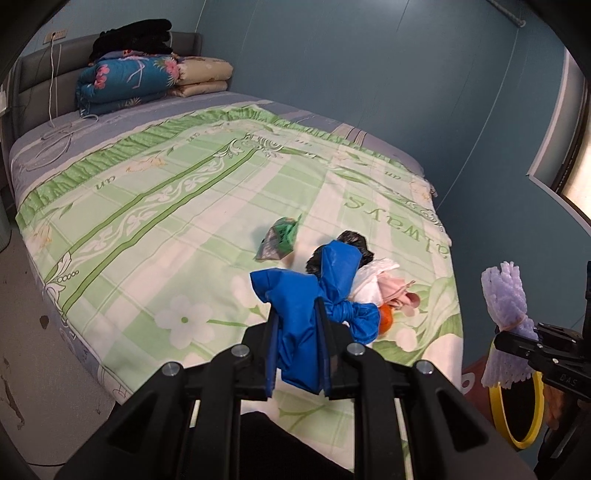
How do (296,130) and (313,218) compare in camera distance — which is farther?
(296,130)

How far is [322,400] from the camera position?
0.21 meters

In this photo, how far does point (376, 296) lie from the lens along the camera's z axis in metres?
0.31

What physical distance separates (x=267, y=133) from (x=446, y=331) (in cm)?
87.8

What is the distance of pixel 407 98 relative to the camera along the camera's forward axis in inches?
47.72

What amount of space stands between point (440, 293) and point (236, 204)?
46.6 cm

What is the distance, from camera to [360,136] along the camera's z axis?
1300 millimetres

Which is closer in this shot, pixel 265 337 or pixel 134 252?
pixel 265 337

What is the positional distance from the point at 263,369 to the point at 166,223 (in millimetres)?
365

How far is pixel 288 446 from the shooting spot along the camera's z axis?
0.509ft

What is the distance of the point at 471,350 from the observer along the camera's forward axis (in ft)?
1.99

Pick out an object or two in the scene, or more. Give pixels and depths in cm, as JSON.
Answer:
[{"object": "knotted blue plastic bag", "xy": [310, 314], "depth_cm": 10.4}, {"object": "green wrapper", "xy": [281, 238], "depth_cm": 34.1}]

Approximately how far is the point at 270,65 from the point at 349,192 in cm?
163.7

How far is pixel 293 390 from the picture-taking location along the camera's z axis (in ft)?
0.71

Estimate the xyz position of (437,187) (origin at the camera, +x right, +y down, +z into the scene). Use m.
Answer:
(1.124, -0.499, 1.491)

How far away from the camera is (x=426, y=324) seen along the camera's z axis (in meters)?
0.34

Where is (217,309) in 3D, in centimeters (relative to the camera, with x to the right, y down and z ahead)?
(-9.9, 7.4, 26.8)

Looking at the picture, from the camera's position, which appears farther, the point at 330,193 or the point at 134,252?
the point at 330,193
